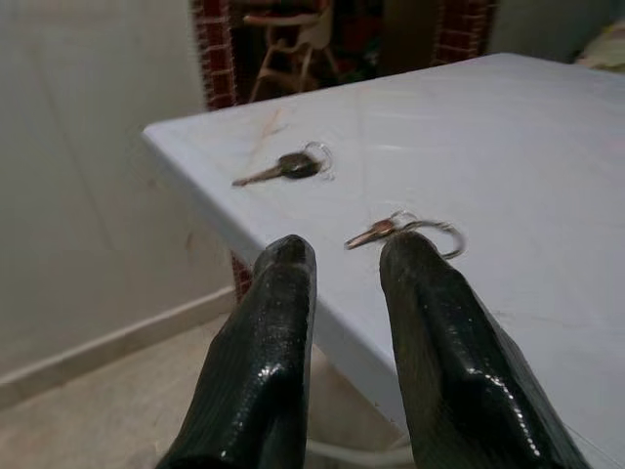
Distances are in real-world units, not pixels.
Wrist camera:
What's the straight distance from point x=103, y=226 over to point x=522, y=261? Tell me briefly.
approx 33.7 inches
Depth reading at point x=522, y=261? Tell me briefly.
9.6 inches, roughly.
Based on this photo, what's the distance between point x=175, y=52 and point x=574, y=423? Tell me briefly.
Best guess: 34.7 inches.
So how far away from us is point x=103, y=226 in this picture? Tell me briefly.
33.9 inches or so.
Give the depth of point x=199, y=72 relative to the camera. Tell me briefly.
Roughly 33.0 inches from the viewpoint.
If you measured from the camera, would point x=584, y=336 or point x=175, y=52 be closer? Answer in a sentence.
Point x=584, y=336 is nearer.
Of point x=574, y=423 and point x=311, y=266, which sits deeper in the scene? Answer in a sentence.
Point x=574, y=423 sits farther back.
